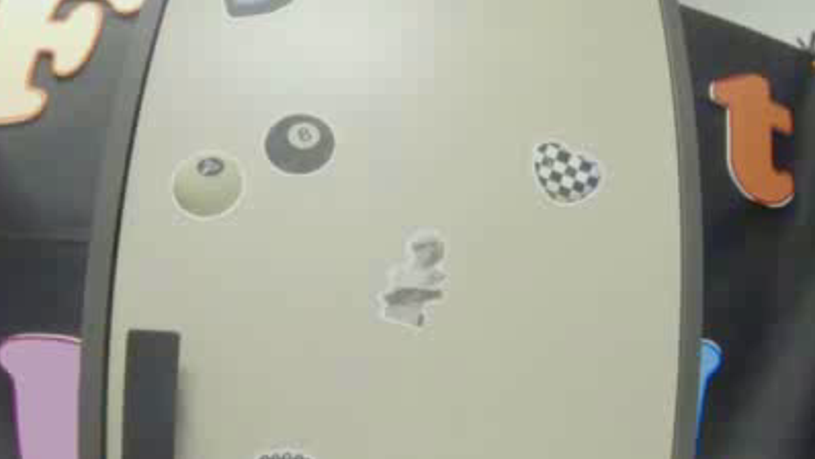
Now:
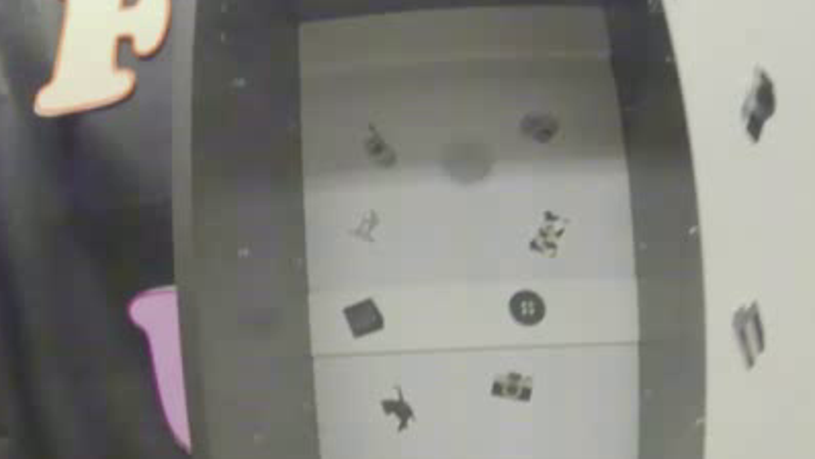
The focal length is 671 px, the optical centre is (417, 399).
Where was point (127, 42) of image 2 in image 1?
[48, 58]
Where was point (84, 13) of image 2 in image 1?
[11, 19]
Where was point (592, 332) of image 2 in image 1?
[491, 423]
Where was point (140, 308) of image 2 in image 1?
[10, 352]
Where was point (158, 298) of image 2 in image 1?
[34, 344]
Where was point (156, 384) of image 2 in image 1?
[17, 436]
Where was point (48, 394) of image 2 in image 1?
out of view
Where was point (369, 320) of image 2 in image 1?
hidden
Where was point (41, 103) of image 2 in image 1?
out of view
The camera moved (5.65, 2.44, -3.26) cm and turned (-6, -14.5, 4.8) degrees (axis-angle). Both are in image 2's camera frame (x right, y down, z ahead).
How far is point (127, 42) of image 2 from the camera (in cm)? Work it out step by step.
In image 1: (48, 58)
Lens distortion: too large to triangulate
Depth ≈ 80.6 cm
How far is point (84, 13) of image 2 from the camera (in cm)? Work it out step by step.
In image 1: (11, 19)
Lens distortion: too large to triangulate
Depth ≈ 79.7 cm
